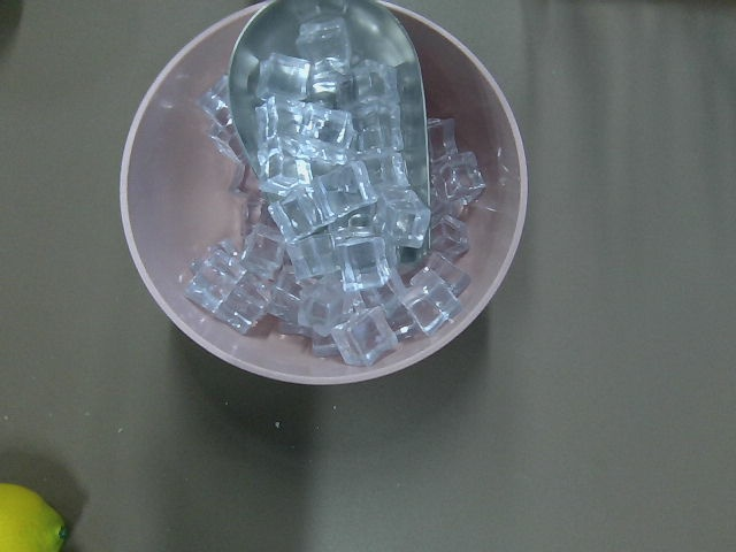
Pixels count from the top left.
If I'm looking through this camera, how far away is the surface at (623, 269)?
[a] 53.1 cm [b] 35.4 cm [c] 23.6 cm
b
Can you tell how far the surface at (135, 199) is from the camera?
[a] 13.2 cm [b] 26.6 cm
b
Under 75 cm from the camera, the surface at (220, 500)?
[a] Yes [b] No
a
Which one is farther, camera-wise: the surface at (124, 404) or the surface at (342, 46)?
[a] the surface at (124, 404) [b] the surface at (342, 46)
a
